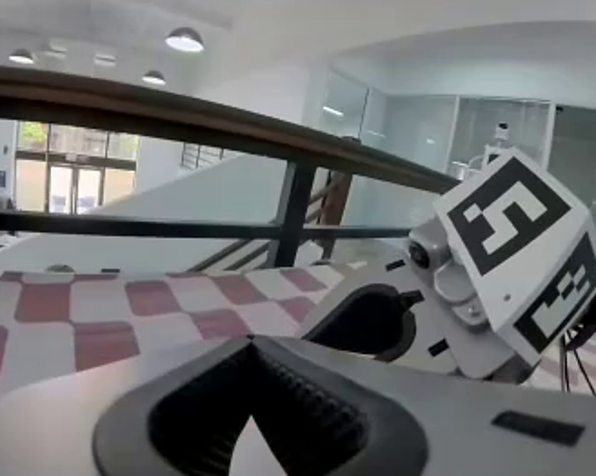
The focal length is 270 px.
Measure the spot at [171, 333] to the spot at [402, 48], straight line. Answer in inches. That's roughly 126.8 inches.
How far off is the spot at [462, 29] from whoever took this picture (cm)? It's 172.4 centimeters away.
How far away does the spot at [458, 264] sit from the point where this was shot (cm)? Close to 14.7 centimeters.
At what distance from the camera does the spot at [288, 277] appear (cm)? Depth: 50.4 centimeters.
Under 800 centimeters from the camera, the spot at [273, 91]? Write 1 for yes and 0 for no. 1
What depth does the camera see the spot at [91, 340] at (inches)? Roughly 8.8 inches from the viewpoint.
